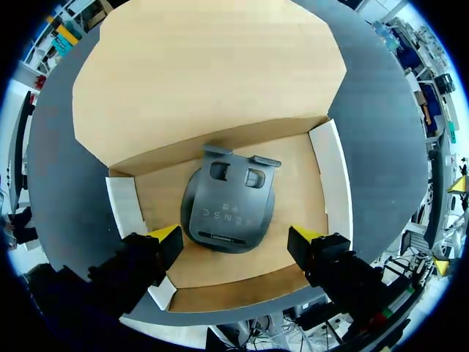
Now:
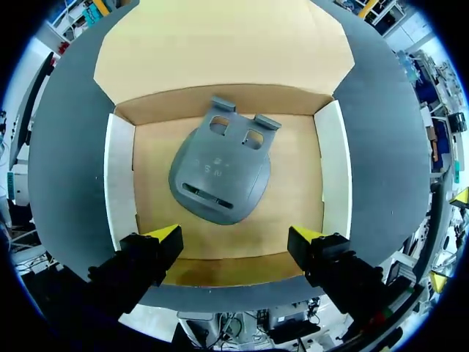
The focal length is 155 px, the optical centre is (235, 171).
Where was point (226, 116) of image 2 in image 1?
[224, 160]
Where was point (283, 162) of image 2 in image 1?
[284, 187]
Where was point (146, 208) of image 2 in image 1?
hidden
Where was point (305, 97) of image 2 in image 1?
[299, 121]
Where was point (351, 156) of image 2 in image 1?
[348, 162]
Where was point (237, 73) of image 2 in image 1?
[227, 118]
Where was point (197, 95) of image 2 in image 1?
[190, 145]
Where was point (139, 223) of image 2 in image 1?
hidden
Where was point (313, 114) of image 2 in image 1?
[308, 131]
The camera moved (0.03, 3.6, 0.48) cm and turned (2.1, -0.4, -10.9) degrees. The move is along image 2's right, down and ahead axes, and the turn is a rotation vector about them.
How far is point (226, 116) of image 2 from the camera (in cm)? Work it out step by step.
In image 1: (224, 160)
Lens distortion: small
With the camera's turn undone = (224, 160) rotated by (-2.1, 0.4, 10.9) degrees = (227, 164)
Parallax in y = 164 − 116 = 48 px
Pixels from centre = 164 − 171 = -7 px
Depth = (focal length × move down − pixels from centre × move ahead) / parallax = (155 × 3.6 − (-7) × 0.48) / 48 = (558 − (-3.36)) / 48 = 561.36 / 48 = 11.7 cm
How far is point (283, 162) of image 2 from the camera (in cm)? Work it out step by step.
In image 1: (284, 187)
Lens distortion: small
With the camera's turn undone = (284, 187) rotated by (-2.1, 0.4, 10.9) degrees = (281, 202)
Parallax in y = 202 − 162 = 40 px
Pixels from centre = 202 − 171 = 31 px
Depth = (focal length × move down − pixels from centre × move ahead) / parallax = (155 × 3.6 − 31 × 0.48) / 40 = (558 − 14.88) / 40 = 543.12 / 40 = 13.6 cm
